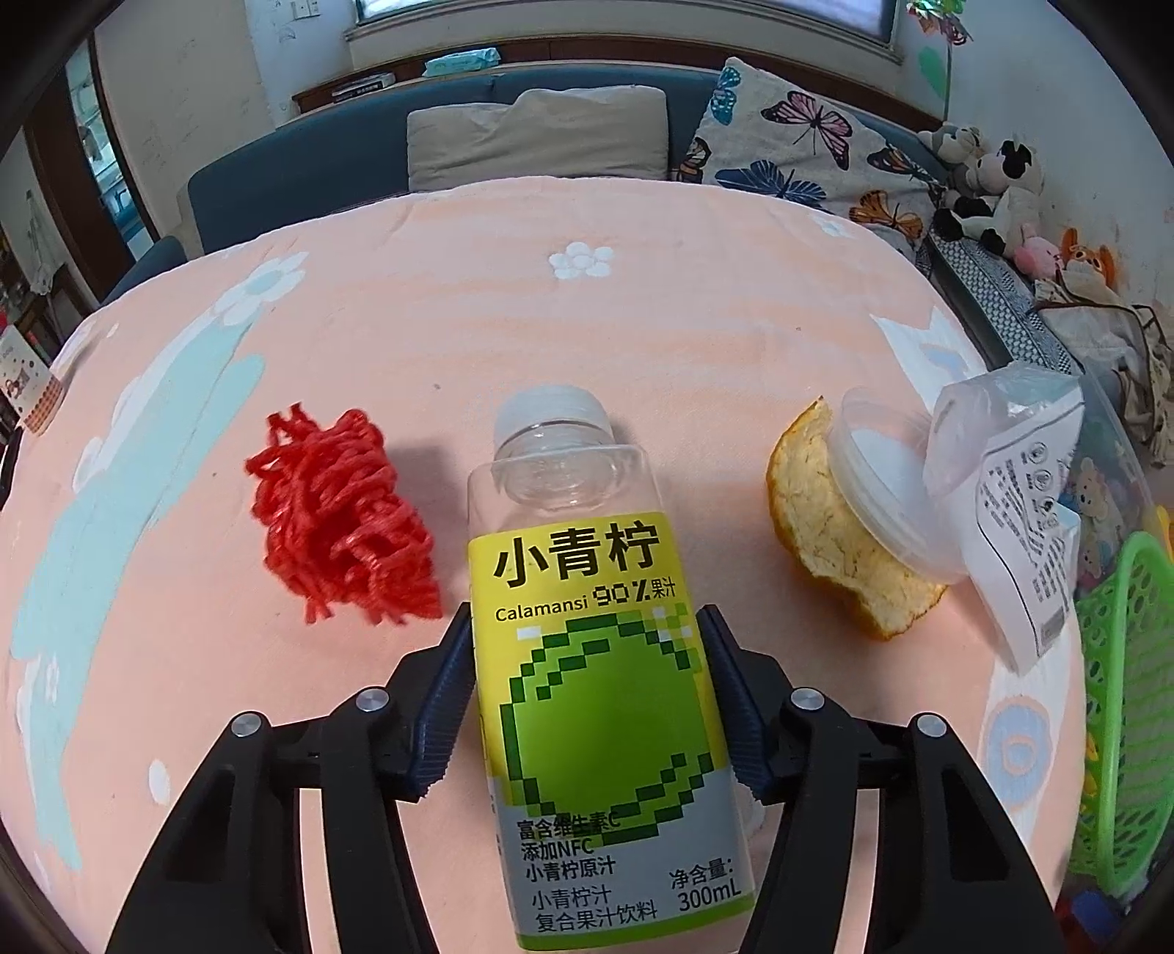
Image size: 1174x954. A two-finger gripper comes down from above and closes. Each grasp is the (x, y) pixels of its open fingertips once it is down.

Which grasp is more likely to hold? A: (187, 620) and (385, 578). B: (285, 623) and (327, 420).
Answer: B

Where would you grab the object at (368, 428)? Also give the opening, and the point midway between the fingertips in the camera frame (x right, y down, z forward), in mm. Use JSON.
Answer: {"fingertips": [[262, 605], [429, 430]], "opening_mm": 79, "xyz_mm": [-75, 5, 125]}

